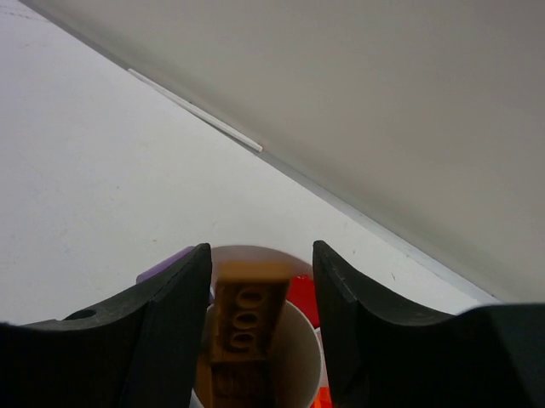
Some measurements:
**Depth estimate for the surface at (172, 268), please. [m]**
0.111 m

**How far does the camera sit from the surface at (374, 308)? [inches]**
3.0 in

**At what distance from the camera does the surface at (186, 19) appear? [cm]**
40.1 cm

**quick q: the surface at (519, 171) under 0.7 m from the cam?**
yes

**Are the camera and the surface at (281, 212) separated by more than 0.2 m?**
yes

